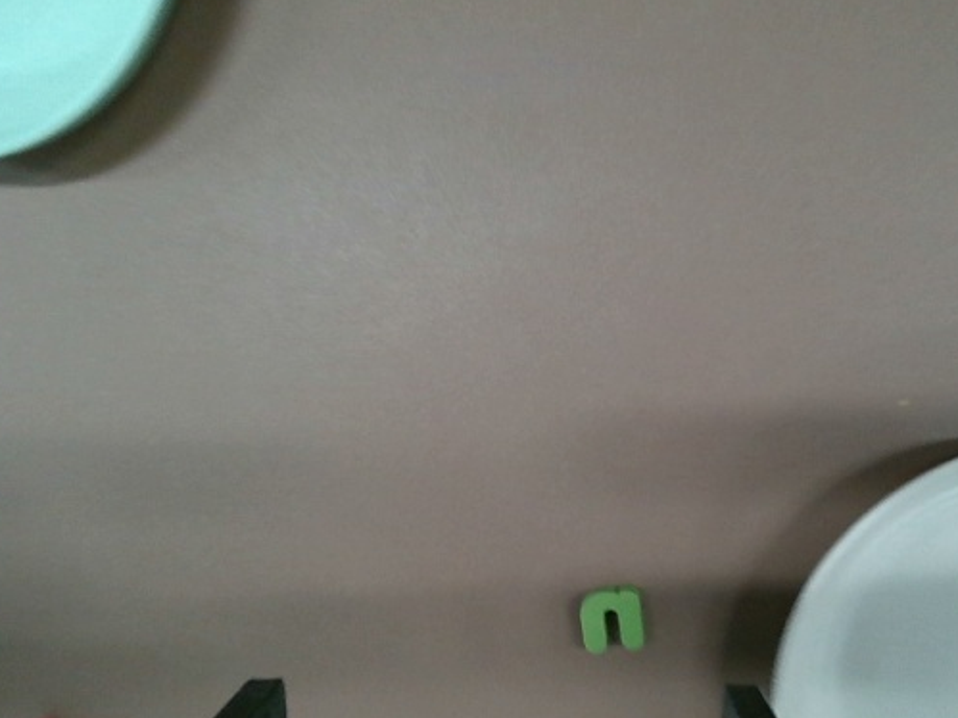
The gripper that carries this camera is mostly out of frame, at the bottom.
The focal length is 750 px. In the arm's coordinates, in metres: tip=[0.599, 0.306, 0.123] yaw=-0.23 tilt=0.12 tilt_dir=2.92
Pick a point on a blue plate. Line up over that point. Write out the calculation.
Blue plate: at (41, 45)
Spot straight below the gripper: (569, 547)
Gap right in the picture ≈ -0.199 m
Gap up in the picture ≈ 0.196 m
Picture right, in the arm's axes = (cos(yaw), sin(yaw)) = (cos(-0.23), sin(-0.23)) = (0.974, -0.228)
Picture up, in the arm's axes = (-sin(yaw), cos(yaw)) = (0.228, 0.974)
Move = gap right × picture right + gap up × picture up = -0.199 × (0.974, -0.228) + 0.196 × (0.228, 0.974) = (-0.149, 0.236) m
New position = tip + move = (0.599, 0.306) + (-0.149, 0.236) = (0.450, 0.542) m
Distance to move = √((-0.149)² + 0.236²) = 0.279 m
Already lined up (within 0.02 m)? 0.279 ≥ 0.02, so no
